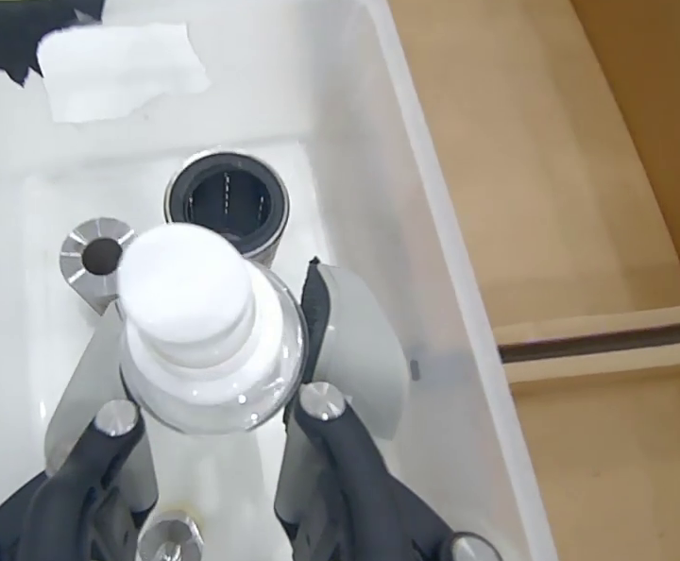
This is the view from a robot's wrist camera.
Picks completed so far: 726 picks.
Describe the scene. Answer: A gripper holds a clear, white-topped bottle over a pale plastic bin. Inside the bin are some metal parts, including a silver cylinder with a black interior and a silver piece with a round hole. A brown surface is visible to the right of the bin.
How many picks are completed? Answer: 726 picks
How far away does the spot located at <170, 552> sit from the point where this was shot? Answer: 156 millimeters
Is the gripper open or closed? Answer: The gripper is closed around an object.
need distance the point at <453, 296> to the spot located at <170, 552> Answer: 141 millimeters
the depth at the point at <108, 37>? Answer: 177 millimeters
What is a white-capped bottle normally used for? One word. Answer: Storage
